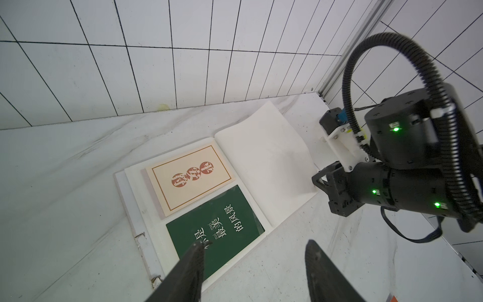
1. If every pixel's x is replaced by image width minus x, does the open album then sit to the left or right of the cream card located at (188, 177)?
Left.
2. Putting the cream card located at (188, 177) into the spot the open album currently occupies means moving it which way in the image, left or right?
Right.
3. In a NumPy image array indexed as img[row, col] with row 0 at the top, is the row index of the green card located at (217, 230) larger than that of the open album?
Yes.
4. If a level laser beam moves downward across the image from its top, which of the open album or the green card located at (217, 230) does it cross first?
The open album.
